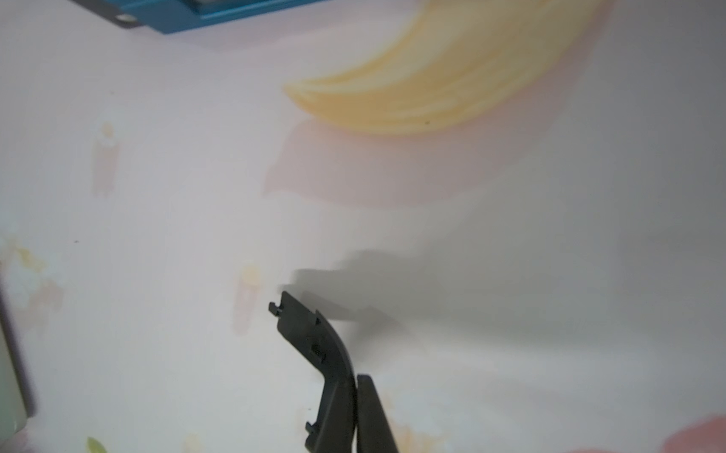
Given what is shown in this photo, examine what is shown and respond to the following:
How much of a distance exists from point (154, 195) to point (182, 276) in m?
0.041

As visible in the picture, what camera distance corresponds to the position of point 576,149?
10.7 cm

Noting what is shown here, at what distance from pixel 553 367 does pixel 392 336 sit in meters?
0.064

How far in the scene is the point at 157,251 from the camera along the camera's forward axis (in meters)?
0.144

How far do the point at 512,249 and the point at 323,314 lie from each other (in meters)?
0.084

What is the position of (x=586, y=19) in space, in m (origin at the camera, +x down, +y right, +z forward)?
(-0.066, 0.077, 0.102)

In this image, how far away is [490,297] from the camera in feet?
0.385

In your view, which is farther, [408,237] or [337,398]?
[408,237]

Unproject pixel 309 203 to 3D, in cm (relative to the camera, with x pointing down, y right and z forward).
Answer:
(-1.0, -2.4, 12.7)

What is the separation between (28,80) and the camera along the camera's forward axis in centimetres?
14.8

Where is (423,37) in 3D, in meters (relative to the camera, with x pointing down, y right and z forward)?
(-0.067, 0.023, 0.111)

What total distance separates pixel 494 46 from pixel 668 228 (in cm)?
8.6

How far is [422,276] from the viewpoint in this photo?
121mm

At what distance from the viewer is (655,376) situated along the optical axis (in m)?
0.110

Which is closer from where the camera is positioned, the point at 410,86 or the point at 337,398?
the point at 337,398

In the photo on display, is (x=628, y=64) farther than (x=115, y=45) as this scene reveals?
No

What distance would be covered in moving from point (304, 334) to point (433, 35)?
12.2 centimetres

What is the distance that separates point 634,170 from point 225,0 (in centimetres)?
16.5

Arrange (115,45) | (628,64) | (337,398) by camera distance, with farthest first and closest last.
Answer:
(115,45), (628,64), (337,398)

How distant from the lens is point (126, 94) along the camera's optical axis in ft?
0.451

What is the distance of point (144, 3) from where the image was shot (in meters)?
0.108

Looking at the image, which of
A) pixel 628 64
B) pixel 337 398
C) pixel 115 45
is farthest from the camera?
pixel 115 45

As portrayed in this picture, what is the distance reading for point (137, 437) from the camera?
0.161m
